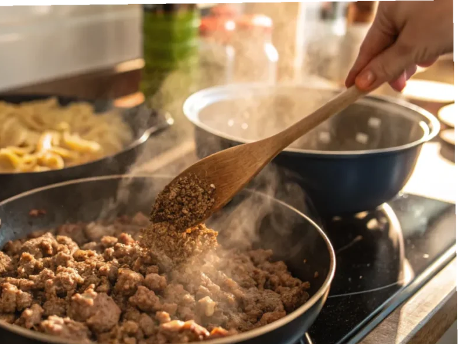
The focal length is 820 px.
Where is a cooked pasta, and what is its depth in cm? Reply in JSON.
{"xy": [14, 137], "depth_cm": 75.7}
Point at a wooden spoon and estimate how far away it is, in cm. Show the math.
Pixel: (257, 154)
Edge pixels: (163, 192), (361, 91)
Apparent size = sqrt((361 - 163)^2 + (192 - 91)^2) = 222 px
Physical size: about 16.6 cm
Depth = focal length * physical size / apparent size = 820 * 16.6 / 222 = 61.3 cm
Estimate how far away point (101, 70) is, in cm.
99.8
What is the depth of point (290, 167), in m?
0.663
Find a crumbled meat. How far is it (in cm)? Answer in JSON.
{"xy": [136, 284], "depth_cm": 56.4}
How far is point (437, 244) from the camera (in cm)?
68.4
